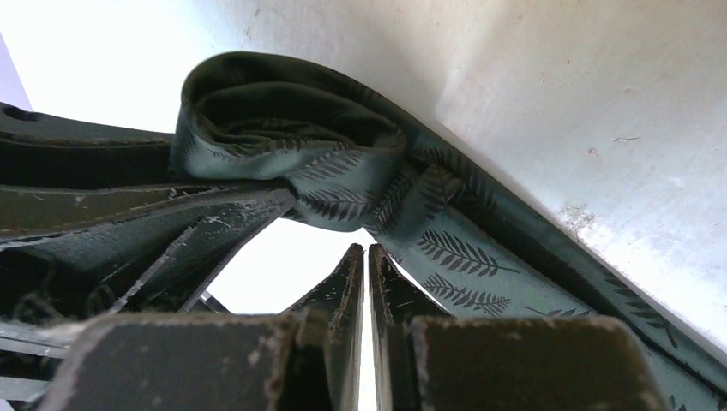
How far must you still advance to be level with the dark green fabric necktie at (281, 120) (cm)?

2.3 cm forward.

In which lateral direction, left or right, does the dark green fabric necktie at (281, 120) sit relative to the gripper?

The dark green fabric necktie at (281, 120)? left.

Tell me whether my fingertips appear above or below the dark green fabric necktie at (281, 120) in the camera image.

In the camera image, the fingertips are below the dark green fabric necktie at (281, 120).

